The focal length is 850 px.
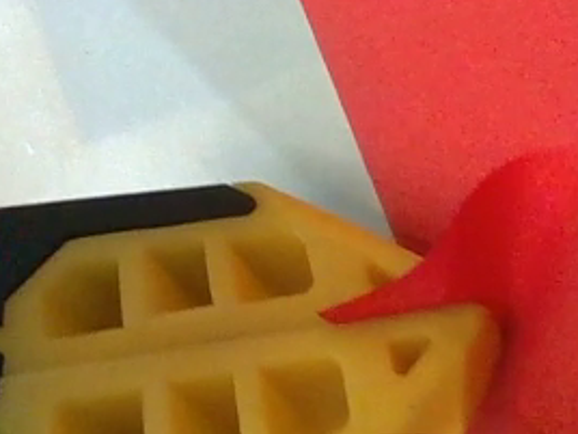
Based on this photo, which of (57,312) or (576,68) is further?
(57,312)

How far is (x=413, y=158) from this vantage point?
0.405ft

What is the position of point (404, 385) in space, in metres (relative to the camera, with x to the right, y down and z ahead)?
(0.014, 0.020, 0.103)

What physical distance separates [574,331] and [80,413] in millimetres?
61

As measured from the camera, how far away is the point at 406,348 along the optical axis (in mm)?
108

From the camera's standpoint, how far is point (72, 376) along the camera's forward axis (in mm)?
109

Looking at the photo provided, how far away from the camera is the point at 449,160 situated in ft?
0.380

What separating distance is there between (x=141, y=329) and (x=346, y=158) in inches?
1.81

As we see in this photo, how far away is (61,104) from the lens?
27.7 cm

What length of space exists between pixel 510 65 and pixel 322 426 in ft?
0.169

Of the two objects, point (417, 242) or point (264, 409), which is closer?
point (264, 409)

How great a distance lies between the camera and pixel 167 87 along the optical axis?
7.66 inches

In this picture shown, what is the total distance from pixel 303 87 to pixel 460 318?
0.175 ft

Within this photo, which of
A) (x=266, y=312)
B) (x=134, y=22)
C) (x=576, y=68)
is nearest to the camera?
(x=576, y=68)

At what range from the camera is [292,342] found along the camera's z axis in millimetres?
109

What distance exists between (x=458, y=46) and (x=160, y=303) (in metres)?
0.052

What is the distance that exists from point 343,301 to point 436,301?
0.012 m

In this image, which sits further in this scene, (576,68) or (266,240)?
(266,240)

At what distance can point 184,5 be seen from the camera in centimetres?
17.0

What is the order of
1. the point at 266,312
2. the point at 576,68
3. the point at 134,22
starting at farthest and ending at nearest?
the point at 134,22 → the point at 266,312 → the point at 576,68

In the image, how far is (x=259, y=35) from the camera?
14.9cm

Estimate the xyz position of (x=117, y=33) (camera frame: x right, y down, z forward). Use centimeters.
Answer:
(-4.1, -4.4, 20.8)

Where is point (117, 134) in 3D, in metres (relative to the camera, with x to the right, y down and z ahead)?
(-0.046, -0.023, 0.239)
